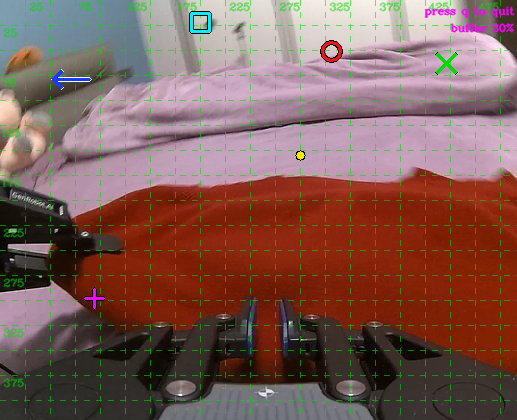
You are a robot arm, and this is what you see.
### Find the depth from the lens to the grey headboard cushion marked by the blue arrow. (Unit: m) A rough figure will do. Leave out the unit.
1.13

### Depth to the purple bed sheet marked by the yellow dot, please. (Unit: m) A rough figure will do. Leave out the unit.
0.45

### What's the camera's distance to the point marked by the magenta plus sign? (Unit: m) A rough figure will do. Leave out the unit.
0.16

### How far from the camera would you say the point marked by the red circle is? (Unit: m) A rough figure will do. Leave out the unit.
1.73

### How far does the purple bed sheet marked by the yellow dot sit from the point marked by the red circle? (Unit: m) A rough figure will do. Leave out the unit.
1.69

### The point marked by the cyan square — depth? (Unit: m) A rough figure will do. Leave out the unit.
1.85

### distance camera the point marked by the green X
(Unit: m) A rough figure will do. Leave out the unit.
0.54

